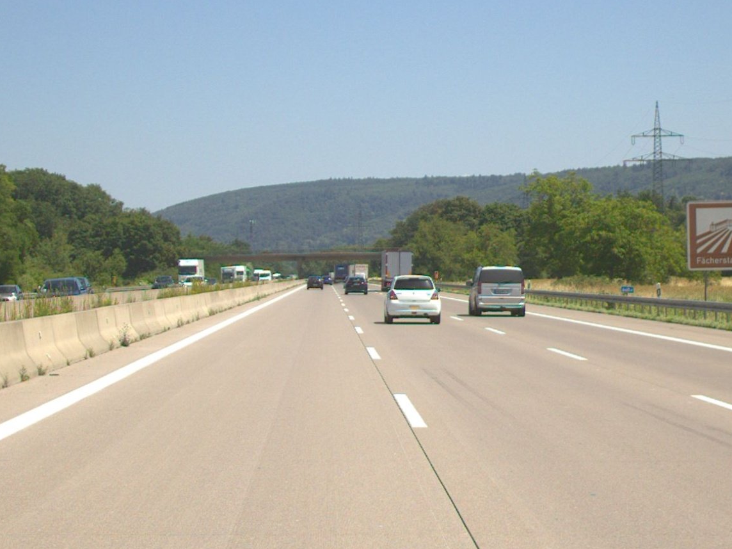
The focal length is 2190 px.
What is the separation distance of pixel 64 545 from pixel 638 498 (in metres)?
4.49

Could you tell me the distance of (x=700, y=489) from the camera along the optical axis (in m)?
15.7

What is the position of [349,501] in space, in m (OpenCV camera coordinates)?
(-0.11, 1.53, 14.82)

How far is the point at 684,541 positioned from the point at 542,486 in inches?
132

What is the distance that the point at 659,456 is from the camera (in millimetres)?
18507

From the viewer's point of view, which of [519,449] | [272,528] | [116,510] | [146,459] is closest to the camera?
[272,528]

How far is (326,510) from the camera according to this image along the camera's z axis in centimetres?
1427

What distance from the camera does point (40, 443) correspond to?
774 inches

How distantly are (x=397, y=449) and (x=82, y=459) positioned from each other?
290 centimetres

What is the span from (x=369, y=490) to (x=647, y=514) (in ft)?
7.32

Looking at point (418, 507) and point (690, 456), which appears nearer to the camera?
point (418, 507)

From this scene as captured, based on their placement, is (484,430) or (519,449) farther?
(484,430)

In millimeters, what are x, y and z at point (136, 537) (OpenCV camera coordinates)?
(-1314, 1497, 12591)

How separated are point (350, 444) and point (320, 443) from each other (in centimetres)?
30

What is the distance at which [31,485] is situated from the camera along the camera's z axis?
51.3ft

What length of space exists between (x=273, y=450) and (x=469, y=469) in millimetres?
2500

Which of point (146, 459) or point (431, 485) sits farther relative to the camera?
point (146, 459)

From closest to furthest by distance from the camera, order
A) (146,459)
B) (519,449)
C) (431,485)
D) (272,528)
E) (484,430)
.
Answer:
(272,528), (431,485), (146,459), (519,449), (484,430)

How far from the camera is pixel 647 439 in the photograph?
20.5 m

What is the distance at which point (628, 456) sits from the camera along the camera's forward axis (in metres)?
18.6

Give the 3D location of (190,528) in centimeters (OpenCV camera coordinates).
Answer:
(-105, 151, 1317)

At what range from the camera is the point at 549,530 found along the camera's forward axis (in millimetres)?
13244

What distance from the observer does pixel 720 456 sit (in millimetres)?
18794
